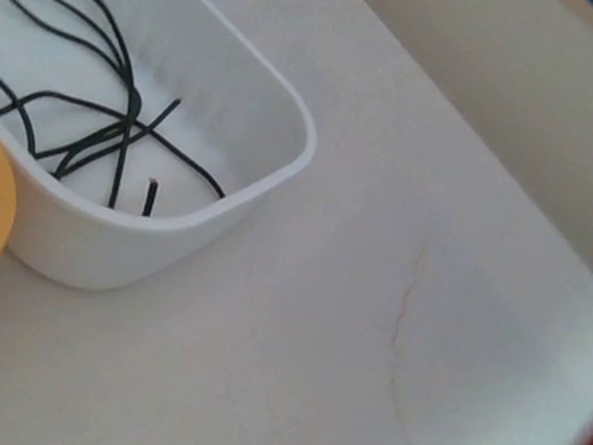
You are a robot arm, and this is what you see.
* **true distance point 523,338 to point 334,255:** 152 millimeters
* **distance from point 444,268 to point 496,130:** 267 millimeters
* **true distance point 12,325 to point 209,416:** 88 millimeters
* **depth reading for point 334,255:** 372 millimeters
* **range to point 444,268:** 425 millimeters
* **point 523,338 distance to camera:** 423 millimeters
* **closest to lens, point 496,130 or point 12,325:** Point 12,325
